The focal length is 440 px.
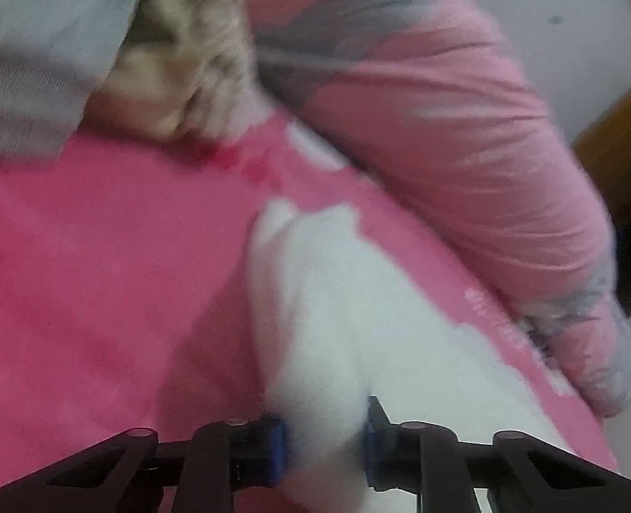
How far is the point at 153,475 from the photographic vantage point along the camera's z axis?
8.3 cm

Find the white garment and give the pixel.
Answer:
(325, 314)

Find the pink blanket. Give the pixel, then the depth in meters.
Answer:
(28, 266), 0.142 meters

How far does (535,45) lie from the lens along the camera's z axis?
2104 mm

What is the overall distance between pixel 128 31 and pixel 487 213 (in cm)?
56.4

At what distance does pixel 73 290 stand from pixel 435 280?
0.477 m

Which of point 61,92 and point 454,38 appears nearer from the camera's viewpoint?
point 61,92

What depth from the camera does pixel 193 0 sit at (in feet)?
0.932

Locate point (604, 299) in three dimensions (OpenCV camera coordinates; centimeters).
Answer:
(63.6, 7.9, 83.2)

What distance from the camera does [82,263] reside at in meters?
0.166

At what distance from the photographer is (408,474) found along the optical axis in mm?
97

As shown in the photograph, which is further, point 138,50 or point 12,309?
point 138,50

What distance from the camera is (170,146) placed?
31.3cm

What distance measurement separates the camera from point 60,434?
10.8 cm

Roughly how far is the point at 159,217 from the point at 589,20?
9.153ft

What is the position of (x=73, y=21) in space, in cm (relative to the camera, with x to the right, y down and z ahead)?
(-11.5, -11.5, 16.9)

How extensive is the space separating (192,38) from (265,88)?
0.361 meters

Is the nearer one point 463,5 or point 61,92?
point 61,92

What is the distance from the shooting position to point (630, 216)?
2297 mm
